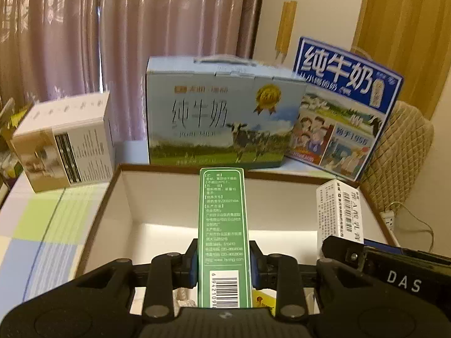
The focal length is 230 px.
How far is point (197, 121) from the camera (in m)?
0.372
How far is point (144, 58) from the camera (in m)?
1.058
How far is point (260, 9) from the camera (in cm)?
94.3
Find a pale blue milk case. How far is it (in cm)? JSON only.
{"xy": [219, 116], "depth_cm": 37.5}
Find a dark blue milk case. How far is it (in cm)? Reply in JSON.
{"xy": [343, 110], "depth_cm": 41.7}
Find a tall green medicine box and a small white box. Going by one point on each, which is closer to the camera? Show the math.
Tall green medicine box: at (222, 215), depth ≈ 13.9 cm
Small white box: at (67, 144), depth ≈ 31.5 cm
Depths: 13.9 < 31.5
Closer: tall green medicine box
